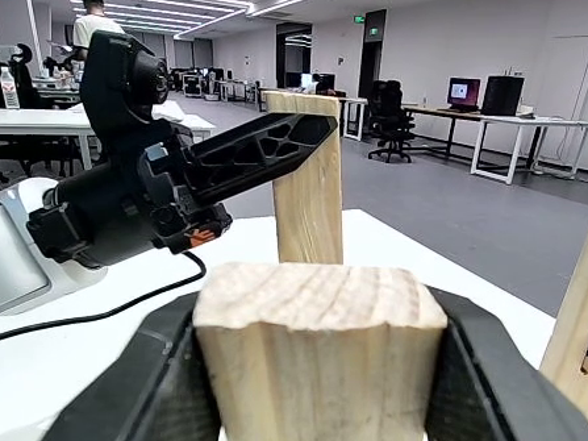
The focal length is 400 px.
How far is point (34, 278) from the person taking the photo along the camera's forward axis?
0.21 meters

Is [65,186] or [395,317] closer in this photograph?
[395,317]

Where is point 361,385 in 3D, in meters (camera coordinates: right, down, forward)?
(0.012, 0.030, 0.070)

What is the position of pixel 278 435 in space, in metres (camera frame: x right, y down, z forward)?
(-0.003, 0.042, 0.075)

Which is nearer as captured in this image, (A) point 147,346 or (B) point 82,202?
(A) point 147,346

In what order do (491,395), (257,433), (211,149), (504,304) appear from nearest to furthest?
(491,395), (257,433), (211,149), (504,304)

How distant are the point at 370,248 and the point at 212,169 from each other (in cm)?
49.8

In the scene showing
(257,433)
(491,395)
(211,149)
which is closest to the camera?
(491,395)

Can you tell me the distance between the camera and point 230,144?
7.89 inches

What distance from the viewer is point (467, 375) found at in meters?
0.06

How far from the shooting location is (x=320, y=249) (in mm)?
219

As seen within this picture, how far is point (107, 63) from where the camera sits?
203mm

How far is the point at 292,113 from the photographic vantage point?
20.4 cm

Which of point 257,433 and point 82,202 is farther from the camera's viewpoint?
point 82,202

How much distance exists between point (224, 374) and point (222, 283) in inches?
0.71

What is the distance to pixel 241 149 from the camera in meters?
0.20

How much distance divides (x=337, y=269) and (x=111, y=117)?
0.17 m

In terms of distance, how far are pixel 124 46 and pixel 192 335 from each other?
0.576ft

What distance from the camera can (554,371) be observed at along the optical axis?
0.700ft

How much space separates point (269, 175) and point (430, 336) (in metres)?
0.15

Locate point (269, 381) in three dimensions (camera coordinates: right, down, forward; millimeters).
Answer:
(-5, 29, 71)

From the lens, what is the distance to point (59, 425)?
5.5 centimetres

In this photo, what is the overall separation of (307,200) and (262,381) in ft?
0.49
